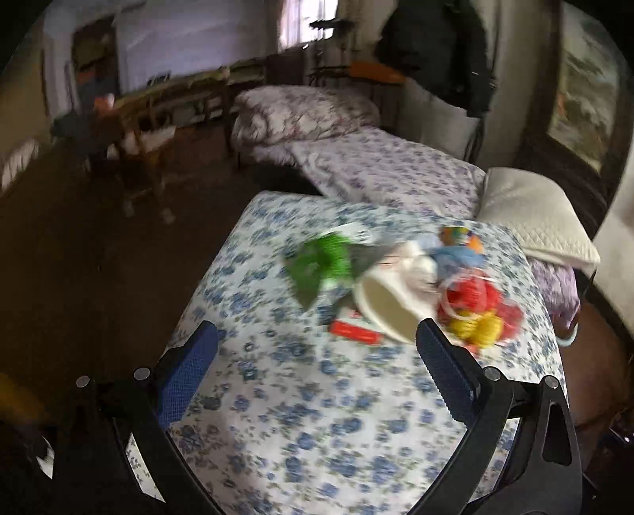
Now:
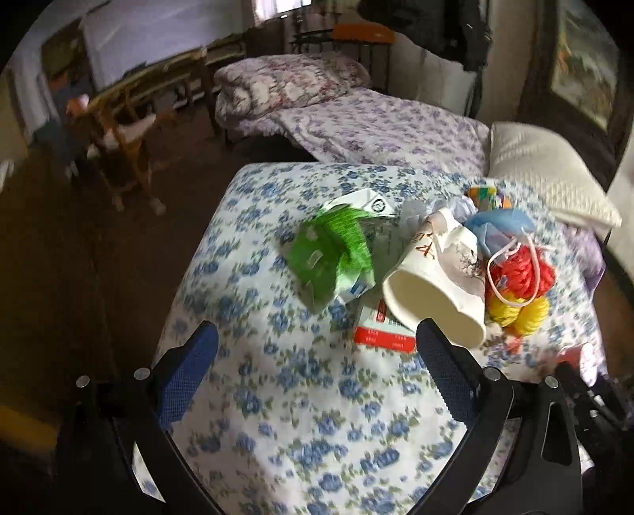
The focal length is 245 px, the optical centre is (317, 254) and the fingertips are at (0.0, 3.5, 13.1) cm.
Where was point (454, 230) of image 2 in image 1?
[418, 257]
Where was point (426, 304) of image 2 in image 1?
[390, 308]
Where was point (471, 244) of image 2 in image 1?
[431, 268]
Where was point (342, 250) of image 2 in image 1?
[330, 263]
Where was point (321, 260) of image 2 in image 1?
[316, 271]
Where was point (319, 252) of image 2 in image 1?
[315, 264]
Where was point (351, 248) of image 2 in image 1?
[336, 261]
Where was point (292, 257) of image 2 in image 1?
[294, 268]
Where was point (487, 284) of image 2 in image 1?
[443, 301]
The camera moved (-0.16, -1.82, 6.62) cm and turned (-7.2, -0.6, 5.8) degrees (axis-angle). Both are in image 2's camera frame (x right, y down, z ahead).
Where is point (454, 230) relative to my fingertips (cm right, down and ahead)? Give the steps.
Match in image 1: (418, 257)
Lens distortion: too large to triangulate
Estimated depth ≈ 16.1 cm
Right of the camera ≈ 10.1 cm
Down from the camera ≈ -1.7 cm
Offset = (right, down, depth) - fingertips = (10.1, -1.7, 16.1) - (0.0, 3.5, 13.1) = (10.1, -5.2, 3.0) cm
Between the fingers? no
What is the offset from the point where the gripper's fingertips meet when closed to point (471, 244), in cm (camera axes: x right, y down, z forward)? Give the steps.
Match in image 1: (431, 268)
Lens distortion: too large to triangulate
Estimated depth ≈ 15.5 cm
Right of the camera ≈ 11.4 cm
Down from the camera ≈ -0.7 cm
Offset = (right, down, depth) - fingertips = (11.4, -0.7, 15.5) - (0.0, 3.5, 13.1) = (11.4, -4.2, 2.4) cm
Between the fingers? no
